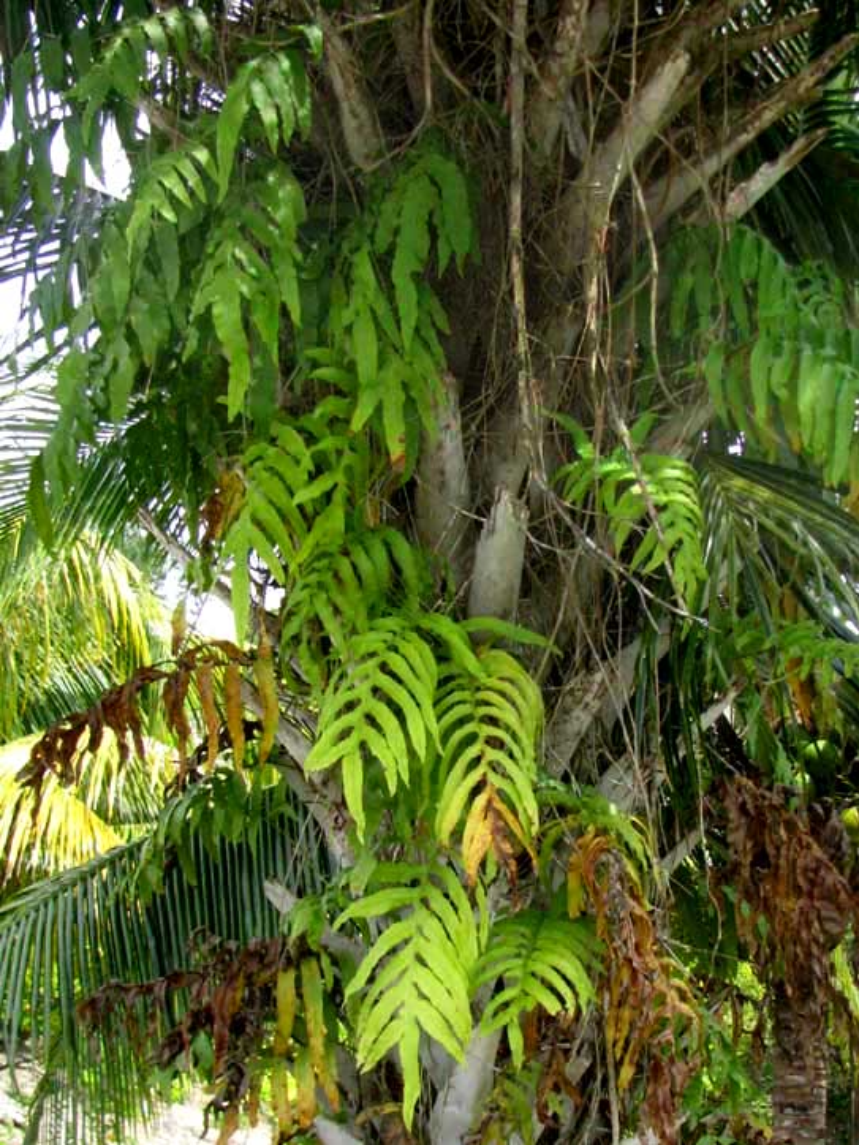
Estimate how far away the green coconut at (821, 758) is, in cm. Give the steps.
Edges: (801, 758), (842, 758)
True size ≈ 14.4 cm
Size in the image = 842 − 801 = 41 px
Focal length ≈ 1440 px
Distance from the camera = focal length × true size ÷ size in the image = 1440 × 14.4 ÷ 41 = 505.8 cm
